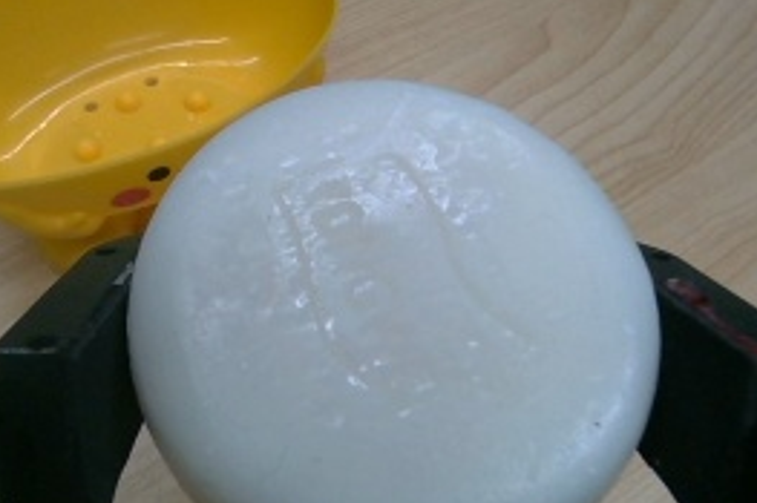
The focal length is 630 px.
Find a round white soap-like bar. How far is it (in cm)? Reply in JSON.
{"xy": [392, 317], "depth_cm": 6.9}
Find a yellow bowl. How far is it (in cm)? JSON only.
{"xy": [53, 99], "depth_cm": 18.6}
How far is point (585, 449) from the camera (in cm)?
6.5
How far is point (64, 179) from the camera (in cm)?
14.1
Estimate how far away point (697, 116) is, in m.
0.24
